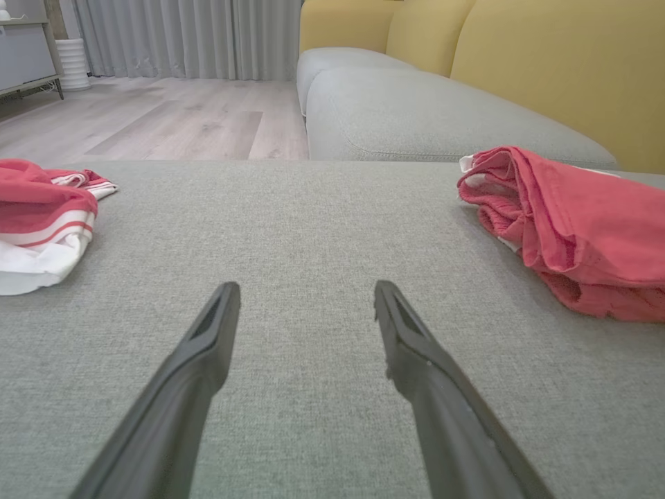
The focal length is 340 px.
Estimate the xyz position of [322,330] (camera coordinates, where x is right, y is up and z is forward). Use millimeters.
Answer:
(-5, -44, 180)

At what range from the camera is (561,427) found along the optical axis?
0.498 feet

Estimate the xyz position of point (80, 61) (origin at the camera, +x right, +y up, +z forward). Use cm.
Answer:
(-195.0, 146.9, 248.1)

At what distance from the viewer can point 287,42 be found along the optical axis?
3240mm

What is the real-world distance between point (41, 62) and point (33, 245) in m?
2.79

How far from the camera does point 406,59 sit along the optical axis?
202.5 centimetres

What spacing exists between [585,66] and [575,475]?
39.14 inches

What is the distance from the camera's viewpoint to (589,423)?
6.07 inches

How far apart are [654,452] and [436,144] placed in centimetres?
55.5

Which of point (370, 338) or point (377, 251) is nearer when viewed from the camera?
point (370, 338)

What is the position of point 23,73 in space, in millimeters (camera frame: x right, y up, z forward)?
(-1878, 1083, 1890)

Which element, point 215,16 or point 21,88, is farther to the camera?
point 215,16

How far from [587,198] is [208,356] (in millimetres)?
237

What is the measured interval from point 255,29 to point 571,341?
3.72 metres

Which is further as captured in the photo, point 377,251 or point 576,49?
point 576,49

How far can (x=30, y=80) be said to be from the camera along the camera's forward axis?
6.387 feet

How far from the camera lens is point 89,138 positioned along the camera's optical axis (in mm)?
1595

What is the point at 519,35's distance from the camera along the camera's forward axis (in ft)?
3.55

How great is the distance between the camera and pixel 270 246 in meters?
0.24

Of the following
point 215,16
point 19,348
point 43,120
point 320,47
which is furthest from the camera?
point 215,16

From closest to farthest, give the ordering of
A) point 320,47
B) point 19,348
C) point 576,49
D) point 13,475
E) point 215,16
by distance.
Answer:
point 13,475 → point 19,348 → point 576,49 → point 320,47 → point 215,16

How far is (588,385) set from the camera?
0.17 meters

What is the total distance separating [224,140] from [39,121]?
115.7 cm
